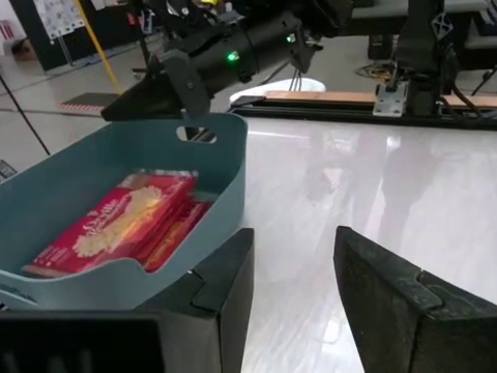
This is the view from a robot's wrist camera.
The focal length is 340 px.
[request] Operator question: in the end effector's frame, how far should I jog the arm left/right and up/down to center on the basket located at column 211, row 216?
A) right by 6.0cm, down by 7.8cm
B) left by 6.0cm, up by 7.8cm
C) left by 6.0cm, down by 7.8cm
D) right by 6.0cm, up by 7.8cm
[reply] C) left by 6.0cm, down by 7.8cm
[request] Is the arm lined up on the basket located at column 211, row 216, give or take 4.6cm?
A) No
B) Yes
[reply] A) No
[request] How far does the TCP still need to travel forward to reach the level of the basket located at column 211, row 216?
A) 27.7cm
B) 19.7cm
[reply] B) 19.7cm
